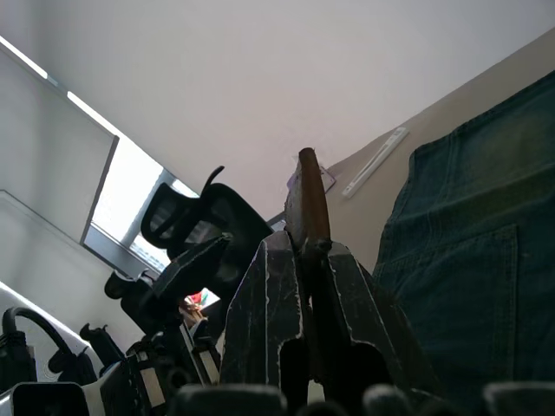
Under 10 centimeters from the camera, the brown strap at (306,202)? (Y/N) Y
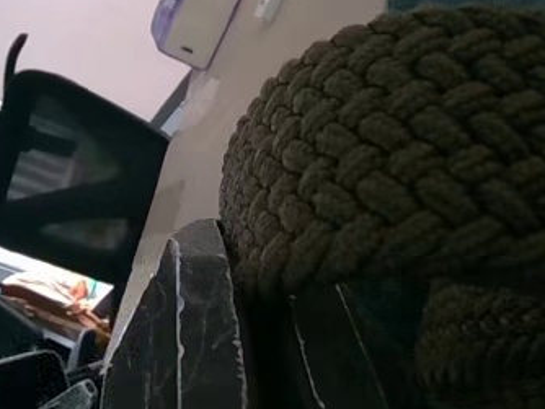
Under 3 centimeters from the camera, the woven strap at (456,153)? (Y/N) N
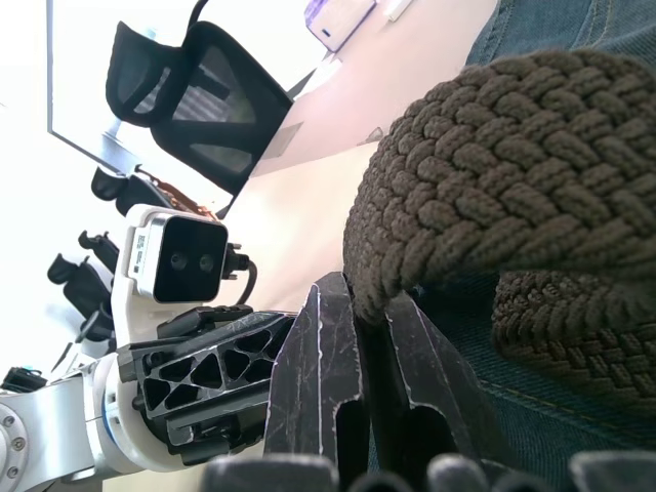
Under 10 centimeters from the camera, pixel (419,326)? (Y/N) Y
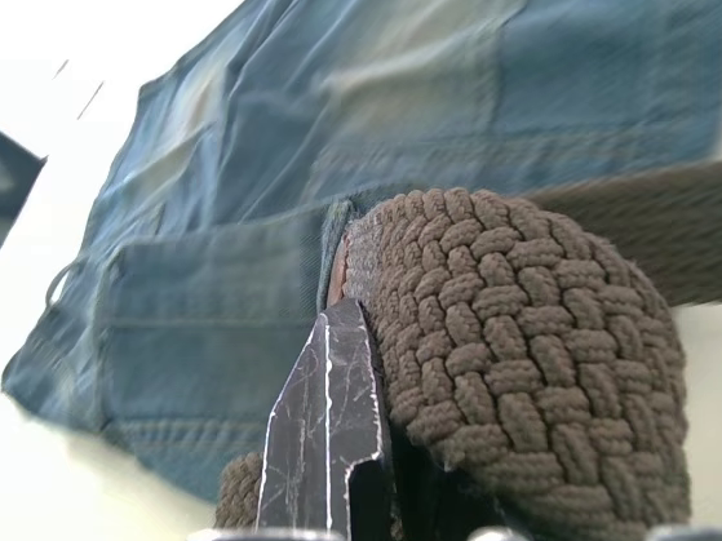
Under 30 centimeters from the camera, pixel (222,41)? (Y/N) N
